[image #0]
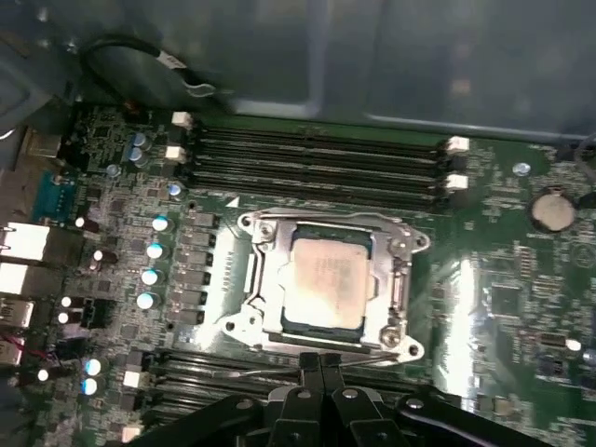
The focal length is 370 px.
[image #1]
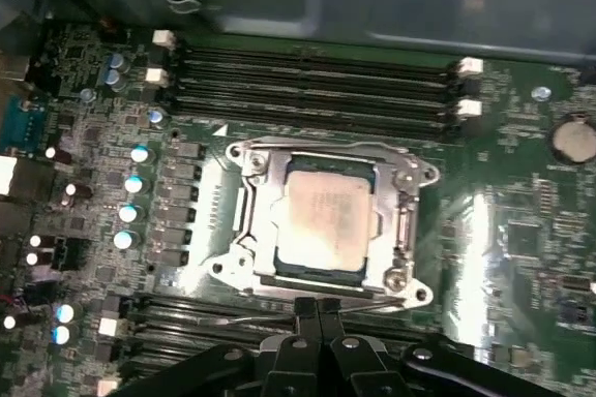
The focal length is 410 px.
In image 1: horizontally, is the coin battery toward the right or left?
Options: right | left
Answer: right
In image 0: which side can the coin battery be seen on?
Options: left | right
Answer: right
